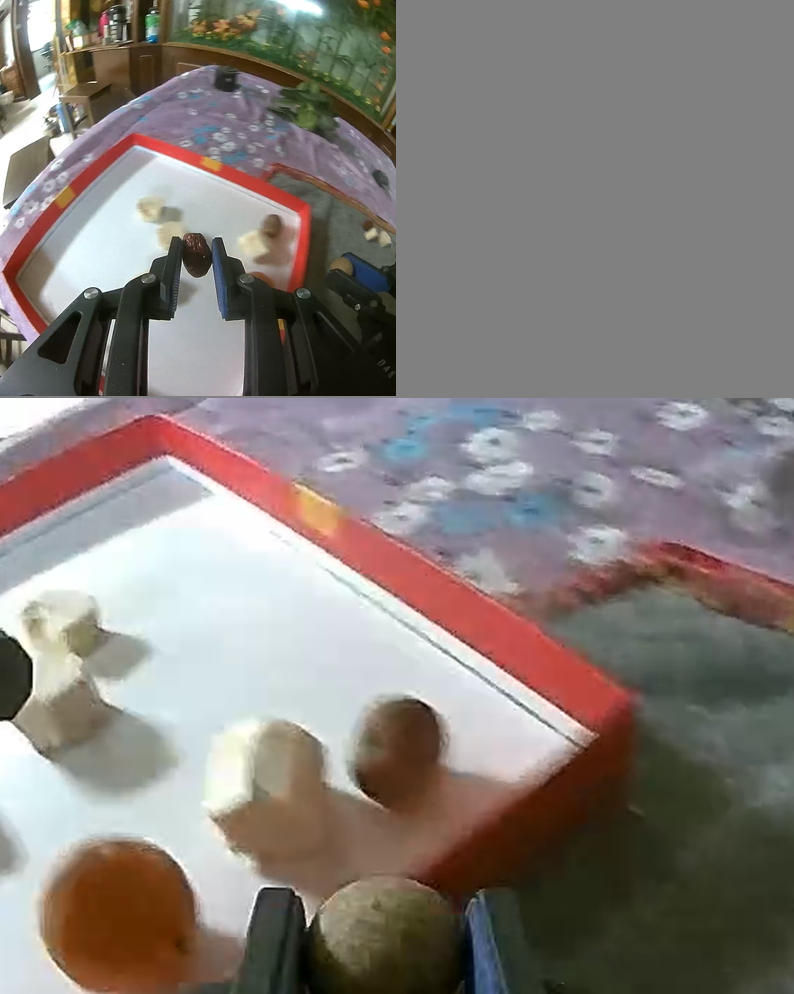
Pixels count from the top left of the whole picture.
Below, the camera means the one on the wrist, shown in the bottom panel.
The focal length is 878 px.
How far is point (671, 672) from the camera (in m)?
0.237
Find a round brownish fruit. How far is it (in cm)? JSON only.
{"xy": [379, 946], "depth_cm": 10.9}
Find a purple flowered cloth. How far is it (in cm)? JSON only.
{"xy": [645, 428], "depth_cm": 34.2}
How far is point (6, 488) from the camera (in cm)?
33.6
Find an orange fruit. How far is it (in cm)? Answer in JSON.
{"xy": [121, 910], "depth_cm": 17.0}
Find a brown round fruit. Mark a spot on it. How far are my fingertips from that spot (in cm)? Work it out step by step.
Where the fingertips would meet: pixel (375, 938), depth ≈ 12.9 cm
Brown round fruit: pixel (400, 747), depth ≈ 20.6 cm
Ahead = object depth - fingertip depth = 20.6 - 12.9 = 7.7 cm
Right of the fingertips ≈ 0.6 cm
Down from the fingertips ≈ -2.5 cm
Straight-line distance = √(ahead² + right² + down²) = √(7.7² + 0.6² + (-2.5)²) = 8.1 cm
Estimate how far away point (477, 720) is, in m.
0.234
